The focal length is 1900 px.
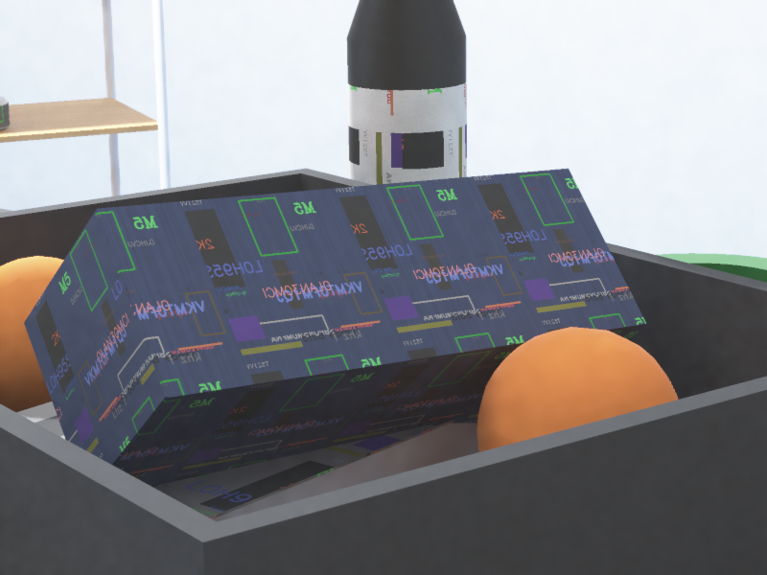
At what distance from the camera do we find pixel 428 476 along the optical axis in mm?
509

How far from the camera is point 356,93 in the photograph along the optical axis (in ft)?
3.098

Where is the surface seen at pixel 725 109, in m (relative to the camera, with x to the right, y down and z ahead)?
(0.692, -0.360, 3.844)

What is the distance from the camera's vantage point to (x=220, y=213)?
0.631m

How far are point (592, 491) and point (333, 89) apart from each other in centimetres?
366.3

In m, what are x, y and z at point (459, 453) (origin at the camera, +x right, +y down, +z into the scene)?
(0.029, 0.063, 0.720)

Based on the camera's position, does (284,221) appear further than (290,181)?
No

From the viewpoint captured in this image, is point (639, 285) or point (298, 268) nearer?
point (298, 268)

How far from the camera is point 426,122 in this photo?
935 mm

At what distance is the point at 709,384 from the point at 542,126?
330.2 cm

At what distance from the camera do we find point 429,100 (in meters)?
0.933

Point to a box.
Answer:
(311, 314)

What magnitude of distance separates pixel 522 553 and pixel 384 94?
43.7 cm

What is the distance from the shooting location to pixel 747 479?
582 millimetres

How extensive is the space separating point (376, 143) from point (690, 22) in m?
2.992

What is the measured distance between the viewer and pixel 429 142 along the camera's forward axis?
93.8 centimetres

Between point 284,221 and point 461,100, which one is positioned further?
point 461,100

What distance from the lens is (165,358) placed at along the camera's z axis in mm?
588
